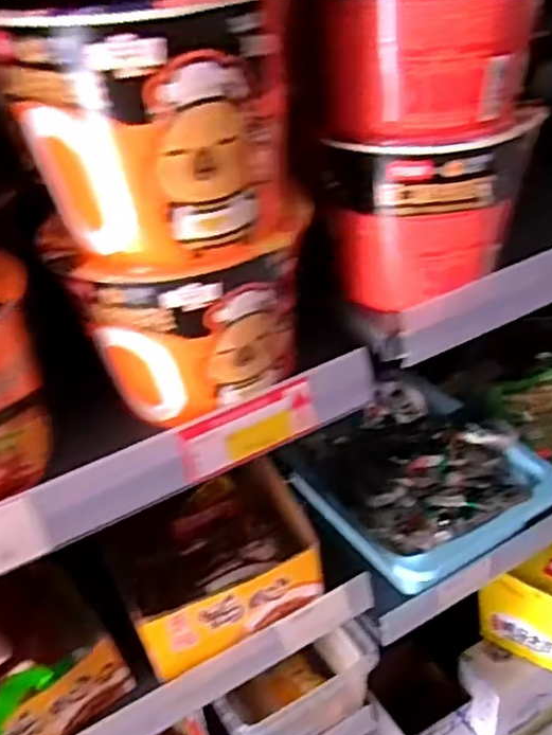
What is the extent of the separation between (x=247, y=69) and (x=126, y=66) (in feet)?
0.17

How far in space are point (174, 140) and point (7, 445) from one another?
17.5 cm

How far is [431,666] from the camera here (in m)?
1.01

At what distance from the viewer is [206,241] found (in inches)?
14.06

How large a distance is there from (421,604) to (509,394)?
0.950ft

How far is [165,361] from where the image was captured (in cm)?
39.6

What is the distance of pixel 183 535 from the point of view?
1.925ft

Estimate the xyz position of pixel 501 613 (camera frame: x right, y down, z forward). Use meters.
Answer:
(0.324, 0.353, 0.936)

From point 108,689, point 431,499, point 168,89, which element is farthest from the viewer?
point 431,499

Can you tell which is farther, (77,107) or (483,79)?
(483,79)

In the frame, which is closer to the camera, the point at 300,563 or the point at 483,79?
the point at 483,79

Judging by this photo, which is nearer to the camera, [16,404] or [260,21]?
[260,21]

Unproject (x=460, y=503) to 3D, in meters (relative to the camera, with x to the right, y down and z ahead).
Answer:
(0.176, 0.131, 0.641)

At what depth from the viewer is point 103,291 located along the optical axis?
0.38m

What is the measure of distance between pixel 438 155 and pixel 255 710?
22.63 inches

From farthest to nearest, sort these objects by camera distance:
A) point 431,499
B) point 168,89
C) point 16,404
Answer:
point 431,499, point 16,404, point 168,89

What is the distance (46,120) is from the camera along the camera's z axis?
1.103ft

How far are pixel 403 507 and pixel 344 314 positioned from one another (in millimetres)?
254

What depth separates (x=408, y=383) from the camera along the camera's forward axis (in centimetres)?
79.4

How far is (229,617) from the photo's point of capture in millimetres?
507

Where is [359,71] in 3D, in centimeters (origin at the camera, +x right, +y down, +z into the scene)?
(4.6, -15.3, 40.4)

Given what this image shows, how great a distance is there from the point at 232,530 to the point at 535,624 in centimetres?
54.6

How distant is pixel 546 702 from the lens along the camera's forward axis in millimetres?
988
